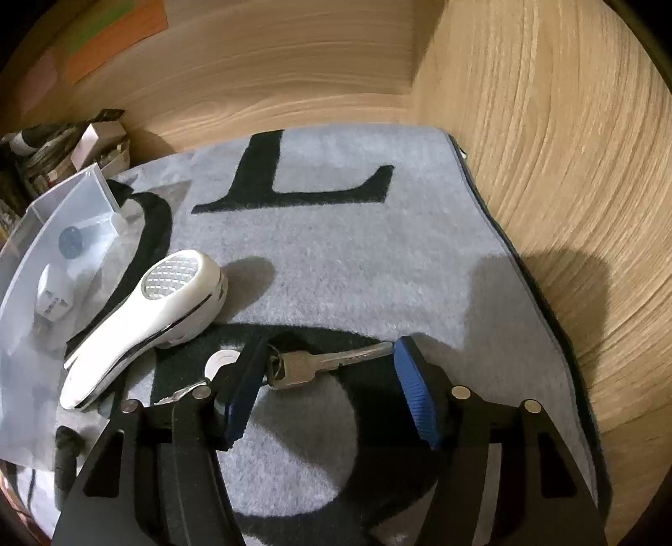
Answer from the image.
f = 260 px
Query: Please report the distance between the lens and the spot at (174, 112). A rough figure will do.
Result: The depth of the spot at (174, 112) is 27 centimeters.
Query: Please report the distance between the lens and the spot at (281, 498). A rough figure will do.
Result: The depth of the spot at (281, 498) is 8 centimeters.
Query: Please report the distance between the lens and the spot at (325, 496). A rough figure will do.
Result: The depth of the spot at (325, 496) is 8 centimeters.
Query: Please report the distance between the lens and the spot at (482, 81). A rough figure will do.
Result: The depth of the spot at (482, 81) is 13 centimeters.
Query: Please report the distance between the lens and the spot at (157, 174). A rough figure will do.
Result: The depth of the spot at (157, 174) is 25 centimeters.
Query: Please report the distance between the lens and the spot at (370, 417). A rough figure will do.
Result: The depth of the spot at (370, 417) is 10 centimeters.
